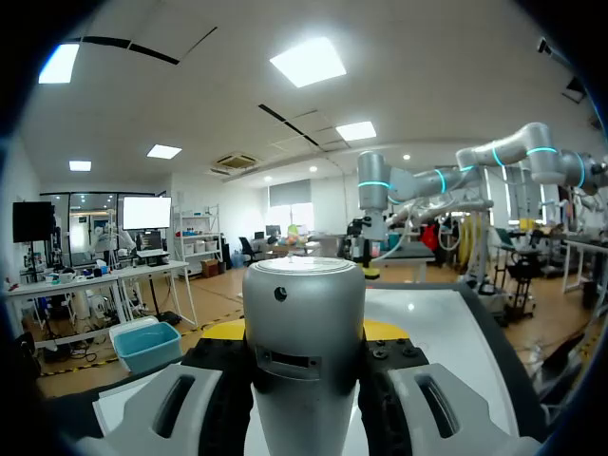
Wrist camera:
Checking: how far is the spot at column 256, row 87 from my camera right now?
It's 1.78 m away.

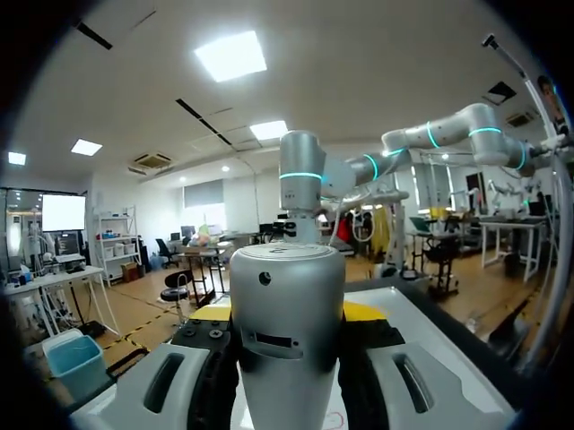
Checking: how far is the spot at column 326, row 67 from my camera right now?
It's 1.56 m away.

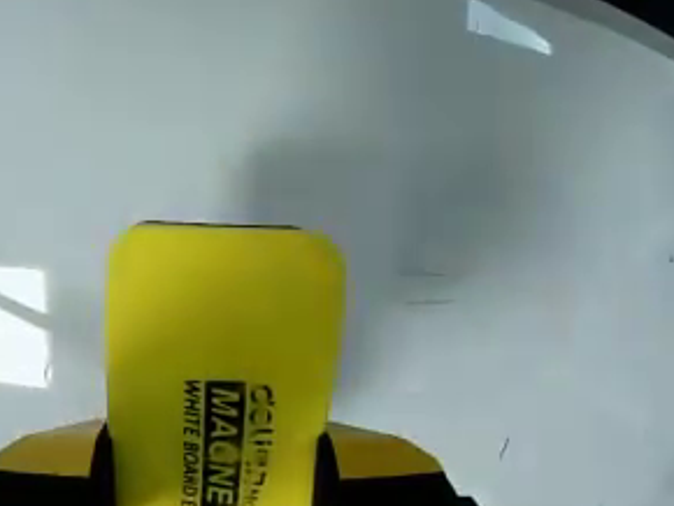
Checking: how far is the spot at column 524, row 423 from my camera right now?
It's 0.24 m away.

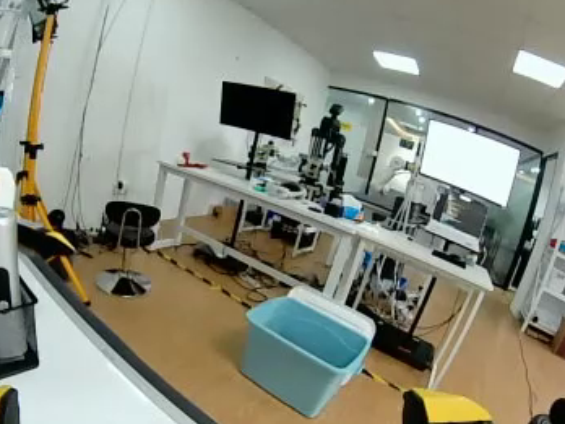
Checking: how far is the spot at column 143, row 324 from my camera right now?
It's 1.68 m away.

